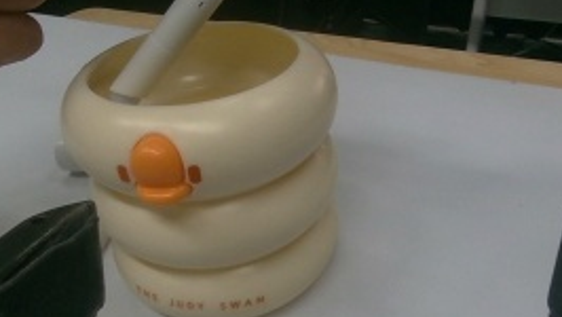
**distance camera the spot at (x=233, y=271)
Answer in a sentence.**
The camera is separated from the spot at (x=233, y=271) by 168 mm.

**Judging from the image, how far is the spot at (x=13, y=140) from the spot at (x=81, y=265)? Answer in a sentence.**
Measured point to point, the spot at (x=13, y=140) and the spot at (x=81, y=265) are 309 mm apart.

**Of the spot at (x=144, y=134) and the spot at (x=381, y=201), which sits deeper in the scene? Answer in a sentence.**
Comparing the spot at (x=381, y=201) and the spot at (x=144, y=134), the more distant object is the spot at (x=381, y=201).

